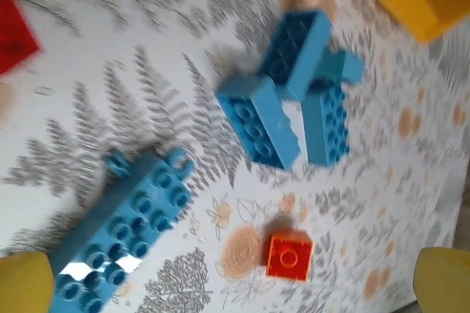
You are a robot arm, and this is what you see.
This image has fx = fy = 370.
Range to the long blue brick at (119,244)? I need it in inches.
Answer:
It's 7.1in away.
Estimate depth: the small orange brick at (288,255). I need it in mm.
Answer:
It's roughly 283mm from the lens.
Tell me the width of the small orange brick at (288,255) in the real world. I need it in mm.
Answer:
I'd say 34mm.
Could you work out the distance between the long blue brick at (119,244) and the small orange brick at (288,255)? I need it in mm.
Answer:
Just about 148mm.
